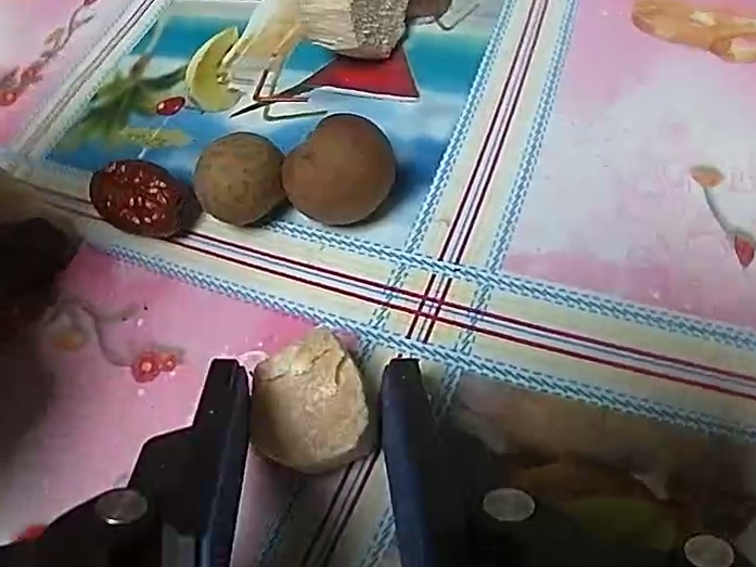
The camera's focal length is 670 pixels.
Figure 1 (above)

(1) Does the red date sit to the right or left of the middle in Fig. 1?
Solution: Left.
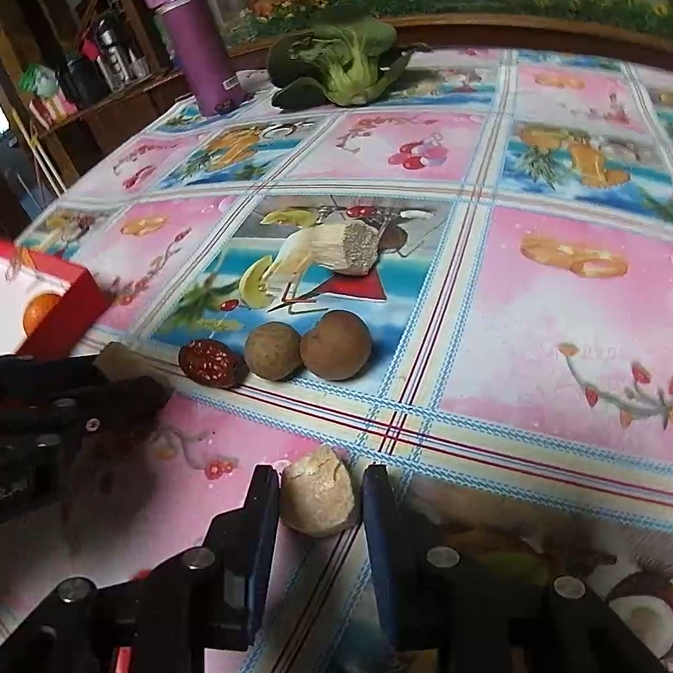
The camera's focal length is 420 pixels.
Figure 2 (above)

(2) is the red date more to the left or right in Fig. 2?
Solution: Left.
